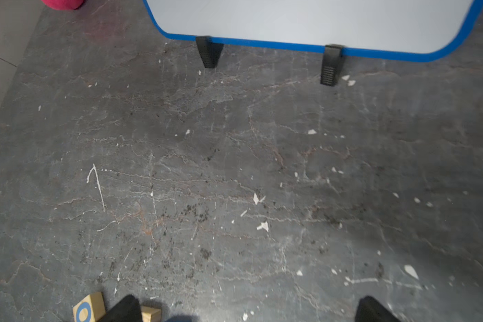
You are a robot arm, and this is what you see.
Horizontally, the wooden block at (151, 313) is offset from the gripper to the left.
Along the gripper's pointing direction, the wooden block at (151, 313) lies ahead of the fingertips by 8 cm.
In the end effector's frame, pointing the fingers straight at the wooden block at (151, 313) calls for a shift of 10 cm to the left and 12 cm down.
